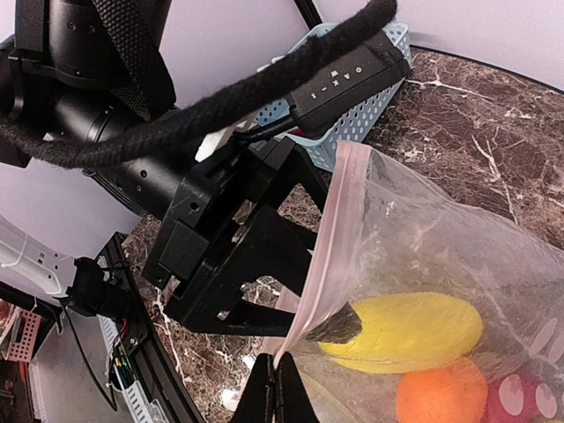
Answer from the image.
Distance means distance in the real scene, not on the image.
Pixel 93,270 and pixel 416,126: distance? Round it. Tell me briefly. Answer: Just about 55cm.
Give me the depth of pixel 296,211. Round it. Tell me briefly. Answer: Somewhere near 43cm.
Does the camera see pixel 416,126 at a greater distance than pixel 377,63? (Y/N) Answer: Y
